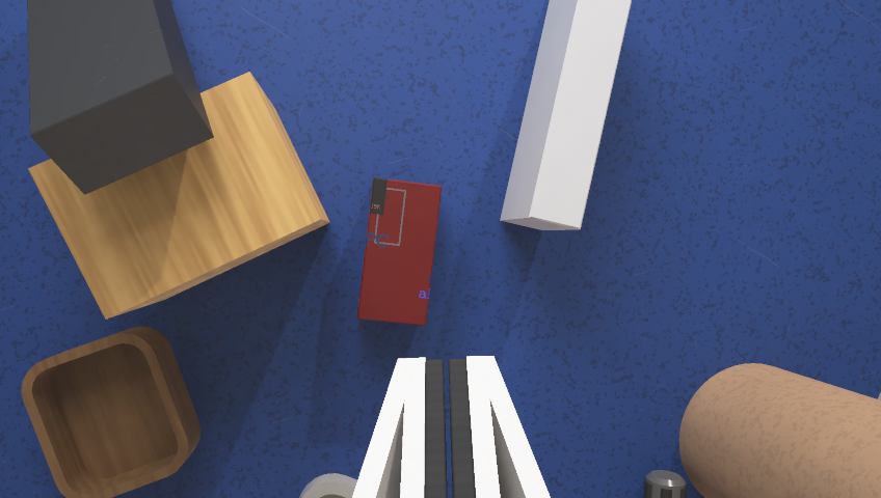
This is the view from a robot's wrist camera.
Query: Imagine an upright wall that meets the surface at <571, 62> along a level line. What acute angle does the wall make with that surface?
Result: Approx. 90 deg.
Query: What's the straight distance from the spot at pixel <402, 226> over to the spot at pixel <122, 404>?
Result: Approx. 20 cm.
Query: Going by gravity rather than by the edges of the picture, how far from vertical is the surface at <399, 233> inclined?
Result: Approx. 90 deg.
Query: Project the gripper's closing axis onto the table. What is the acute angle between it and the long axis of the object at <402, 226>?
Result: Approx. 81 deg.
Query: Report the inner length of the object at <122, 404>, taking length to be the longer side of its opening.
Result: Approx. 7 cm.
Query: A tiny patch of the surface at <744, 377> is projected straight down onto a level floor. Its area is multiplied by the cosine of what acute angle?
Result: Approx. 90 deg.
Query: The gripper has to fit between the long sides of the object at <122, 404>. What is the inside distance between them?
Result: Approx. 6 cm.
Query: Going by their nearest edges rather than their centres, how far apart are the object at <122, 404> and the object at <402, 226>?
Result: Approx. 11 cm.
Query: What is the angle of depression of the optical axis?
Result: Approx. 83 deg.
